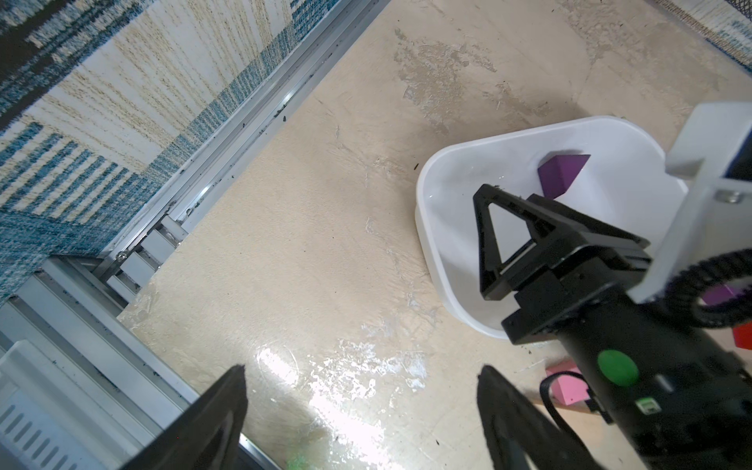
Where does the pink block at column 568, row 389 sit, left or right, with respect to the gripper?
right

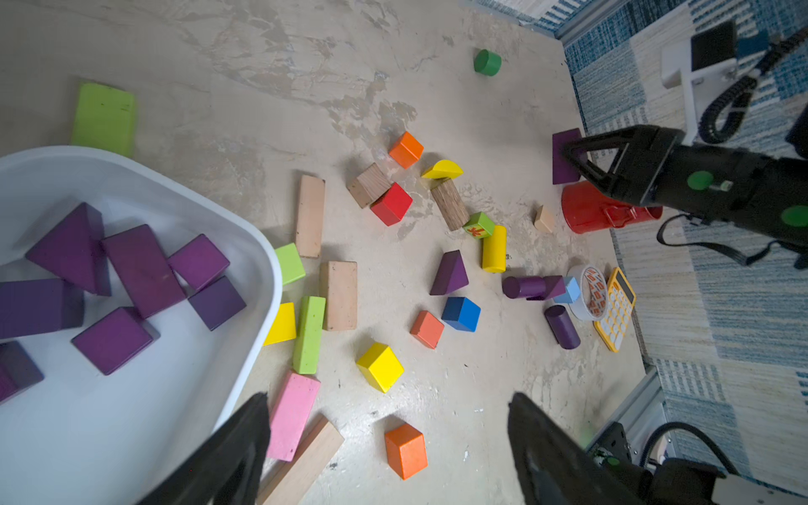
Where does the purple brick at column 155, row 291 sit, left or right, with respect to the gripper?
left

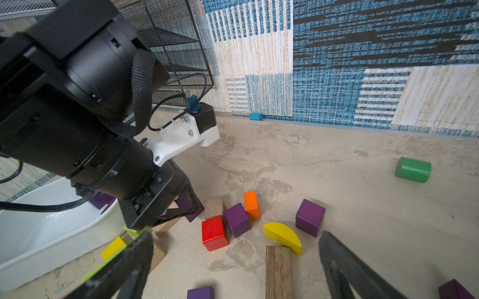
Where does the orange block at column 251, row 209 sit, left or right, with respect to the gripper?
right

